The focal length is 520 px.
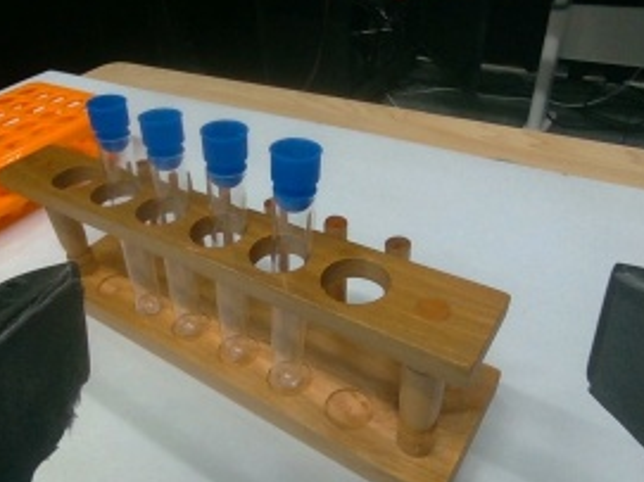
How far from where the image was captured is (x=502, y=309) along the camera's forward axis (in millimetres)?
158

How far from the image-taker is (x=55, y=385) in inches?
2.88

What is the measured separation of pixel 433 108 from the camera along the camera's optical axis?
195.6 centimetres

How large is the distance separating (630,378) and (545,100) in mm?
1729

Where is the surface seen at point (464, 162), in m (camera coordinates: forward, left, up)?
(0.394, -0.105, 0.058)

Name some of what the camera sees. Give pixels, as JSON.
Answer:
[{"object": "wooden rack", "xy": [257, 314]}]

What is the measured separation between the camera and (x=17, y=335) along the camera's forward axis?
0.065 metres

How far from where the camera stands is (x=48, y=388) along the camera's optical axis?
0.071 meters

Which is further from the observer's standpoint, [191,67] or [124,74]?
[191,67]

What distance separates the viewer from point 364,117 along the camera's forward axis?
1.679 feet

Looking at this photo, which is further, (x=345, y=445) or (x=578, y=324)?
(x=578, y=324)

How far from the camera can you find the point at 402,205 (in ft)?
1.158

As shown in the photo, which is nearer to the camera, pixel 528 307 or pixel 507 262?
pixel 528 307

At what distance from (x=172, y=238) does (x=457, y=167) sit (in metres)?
0.255

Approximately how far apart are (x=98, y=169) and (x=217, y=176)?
9.6cm

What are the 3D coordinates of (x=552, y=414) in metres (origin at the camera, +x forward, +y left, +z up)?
(0.224, -0.097, -0.074)

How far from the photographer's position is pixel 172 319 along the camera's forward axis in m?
0.258

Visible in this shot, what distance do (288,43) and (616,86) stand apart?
46.74 inches
